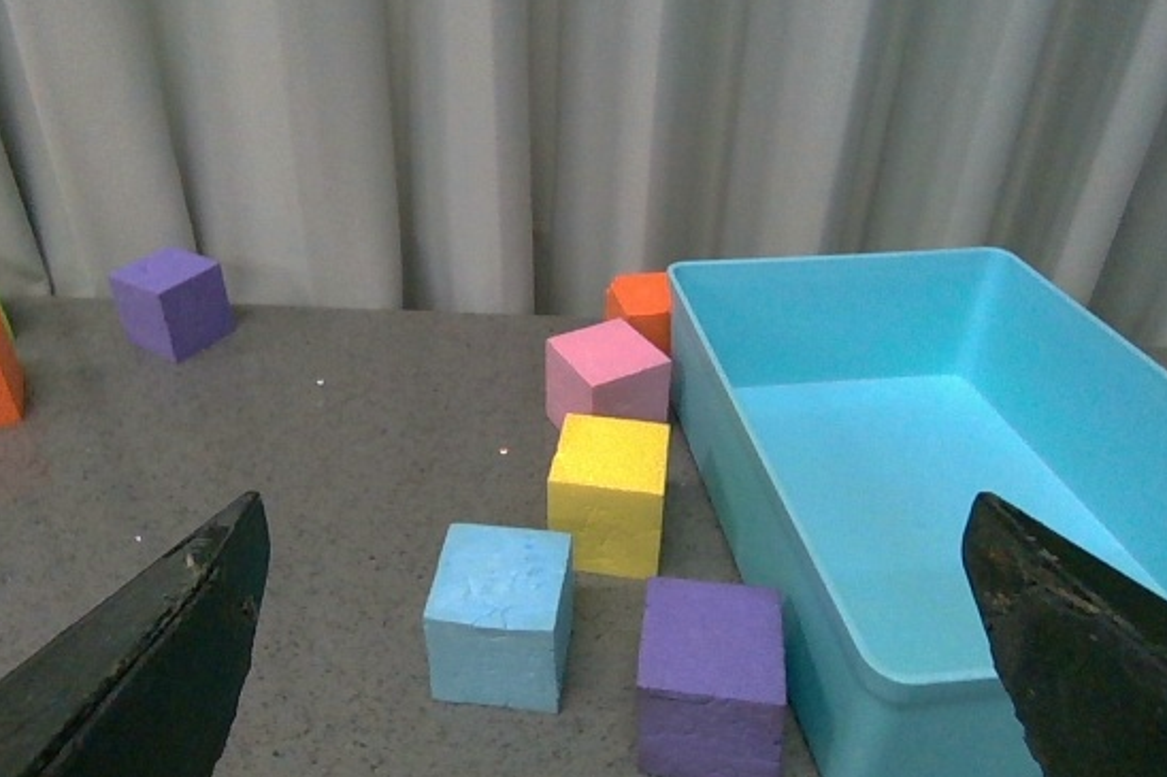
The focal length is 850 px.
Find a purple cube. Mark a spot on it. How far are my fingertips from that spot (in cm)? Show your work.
Where the fingertips would meet: pixel (595, 515), depth ~ 10.0 cm
Purple cube: pixel (712, 682), depth ~ 33.1 cm
Forward = object depth - fingertip depth = 33.1 - 10.0 = 23.1 cm
Right of the fingertips ~ 6.4 cm
Down from the fingertips ~ 11.8 cm
Straight-line distance = sqrt(forward**2 + right**2 + down**2) = sqrt(23.1**2 + 6.4**2 + 11.8**2) = 26.7 cm
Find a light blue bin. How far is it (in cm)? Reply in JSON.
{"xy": [923, 741], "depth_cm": 30.9}
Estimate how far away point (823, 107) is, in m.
0.614
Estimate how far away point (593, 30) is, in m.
0.632
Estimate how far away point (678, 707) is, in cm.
33.4
